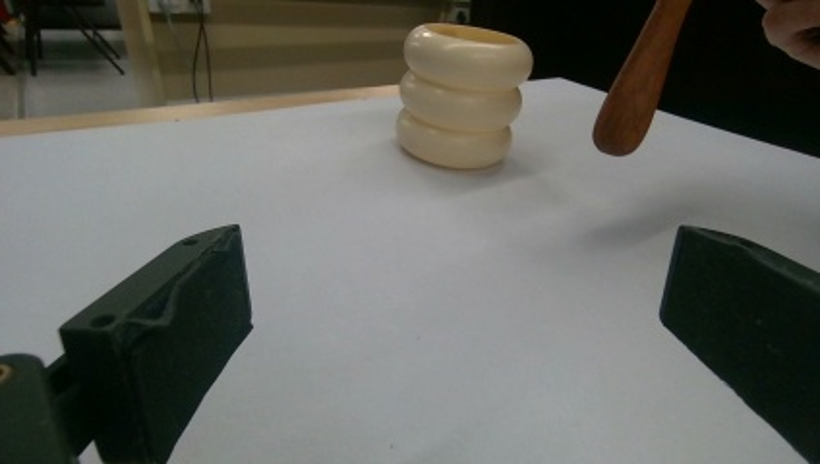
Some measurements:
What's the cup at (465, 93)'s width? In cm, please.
10.0 cm.
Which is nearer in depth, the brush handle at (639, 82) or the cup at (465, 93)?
The brush handle.
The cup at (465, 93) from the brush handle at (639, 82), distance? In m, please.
0.120 m.
